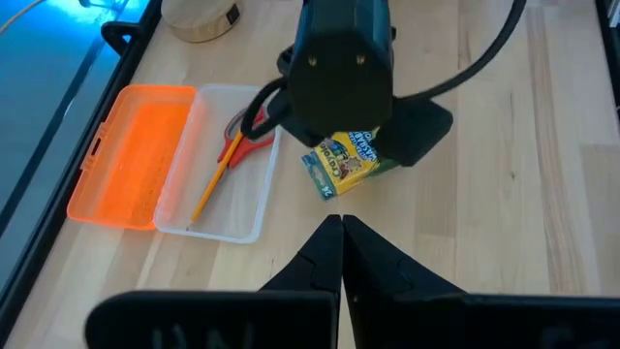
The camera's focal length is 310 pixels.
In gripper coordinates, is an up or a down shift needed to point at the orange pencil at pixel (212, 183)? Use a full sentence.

In the gripper frame, pointing straight at the orange pencil at pixel (212, 183) requires the gripper to move down.

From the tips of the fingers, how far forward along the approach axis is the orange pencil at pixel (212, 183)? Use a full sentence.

The fingertips would draw even with the orange pencil at pixel (212, 183) after a forward move of 28.9 centimeters.

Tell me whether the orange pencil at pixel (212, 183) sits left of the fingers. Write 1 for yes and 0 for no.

1

